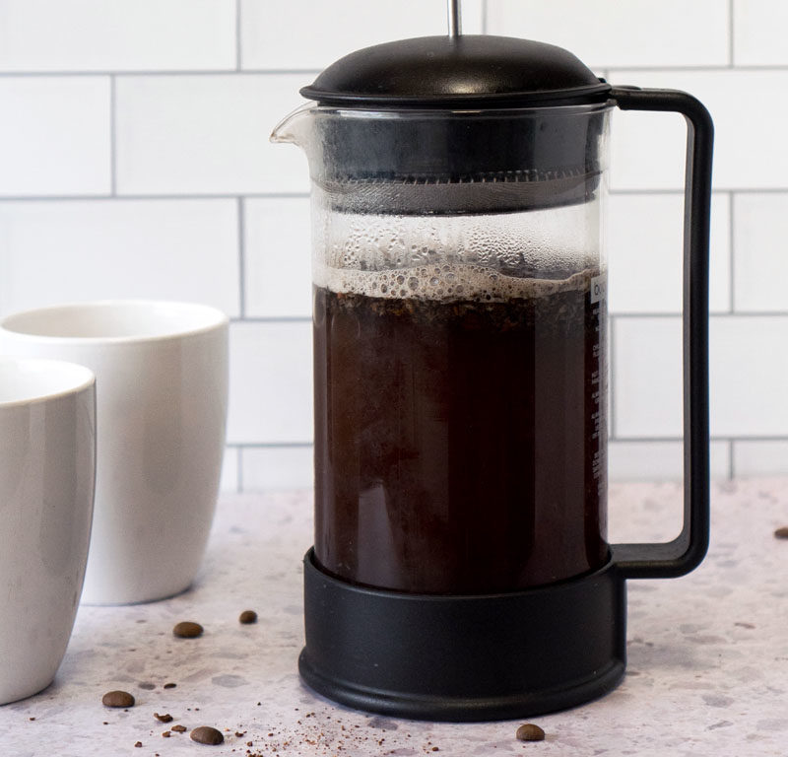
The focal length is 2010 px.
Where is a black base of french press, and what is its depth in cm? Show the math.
Location: (464, 648)
Opposite edges: (304, 648), (623, 645)
Size in the image = sqrt((623 - 304)**2 + (648 - 645)**2) = 319 px
Actual size ~ 10.7 cm
Distance from the camera = focal length * actual size / size in the image = 2010 * 10.7 / 319 = 67.4 cm
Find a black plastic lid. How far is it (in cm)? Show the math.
Location: (457, 76)
Opposite edges: (300, 91), (605, 82)
Size in the image = sqrt((605 - 300)**2 + (91 - 82)**2) = 305 px
Actual size ~ 9.7 cm
Distance from the camera = focal length * actual size / size in the image = 2010 * 9.7 / 305 = 63.9 cm
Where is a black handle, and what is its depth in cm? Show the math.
Location: (692, 347)
Opposite edges: (681, 572), (689, 95)
Size in the image = sqrt((689 - 681)**2 + (572 - 95)**2) = 477 px
Actual size ~ 16.2 cm
Distance from the camera = focal length * actual size / size in the image = 2010 * 16.2 / 477 = 68.3 cm
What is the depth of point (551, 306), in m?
0.661
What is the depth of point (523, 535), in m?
0.668
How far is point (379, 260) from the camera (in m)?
0.662
